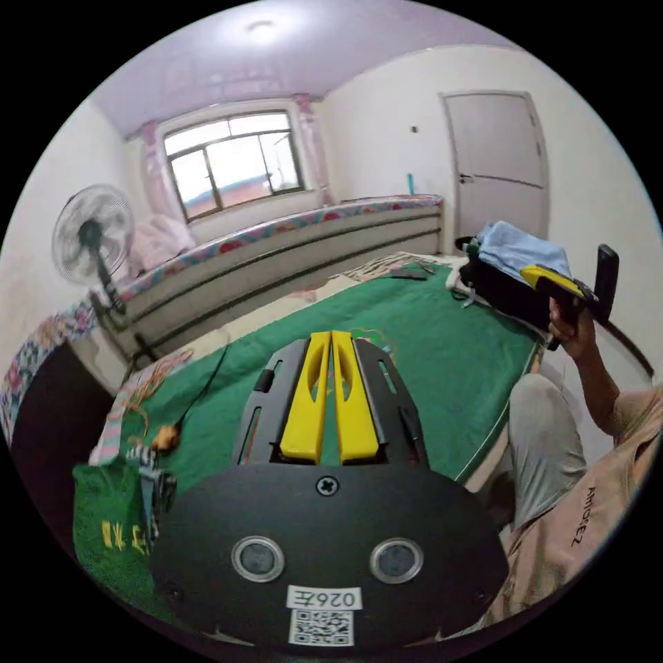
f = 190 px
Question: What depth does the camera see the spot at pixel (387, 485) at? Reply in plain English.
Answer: I'd estimate 1.8 inches.

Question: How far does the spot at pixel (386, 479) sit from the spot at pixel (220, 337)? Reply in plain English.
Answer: 37.7 inches

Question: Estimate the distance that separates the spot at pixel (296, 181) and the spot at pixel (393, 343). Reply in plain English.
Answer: Roughly 154.8 inches in a straight line.

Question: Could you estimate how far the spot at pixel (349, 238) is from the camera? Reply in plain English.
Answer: It's about 64.7 inches away.

